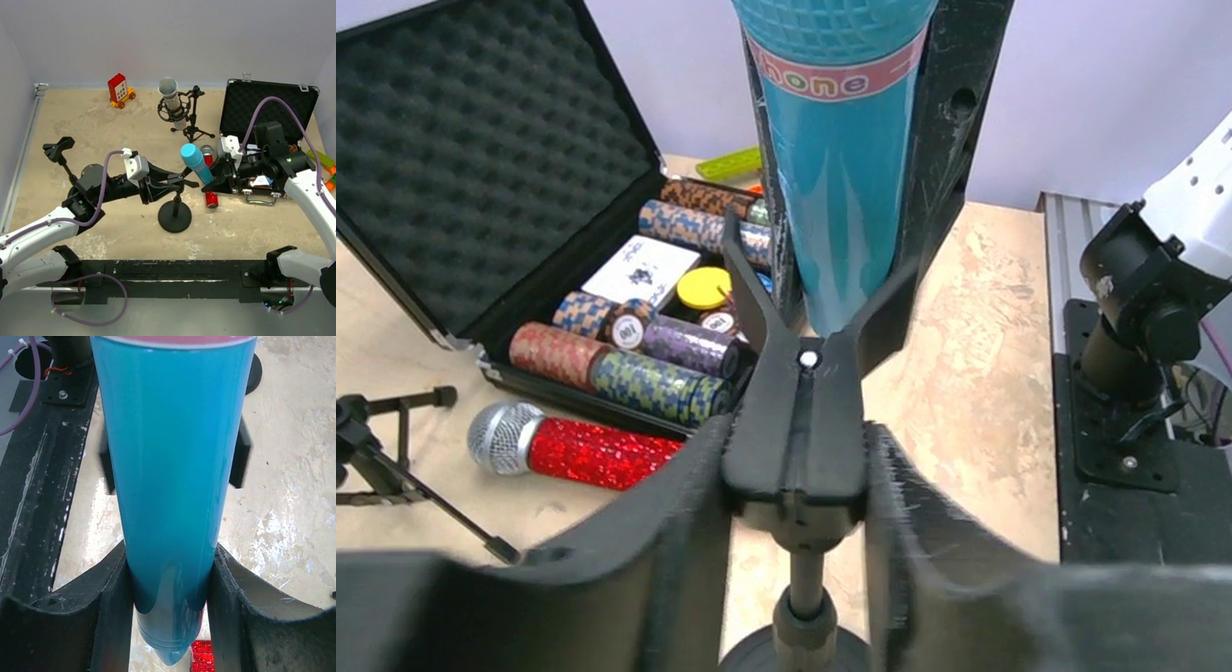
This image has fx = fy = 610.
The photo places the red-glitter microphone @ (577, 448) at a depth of 15.4 inches.
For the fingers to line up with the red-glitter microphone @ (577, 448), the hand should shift 6.2 inches left.
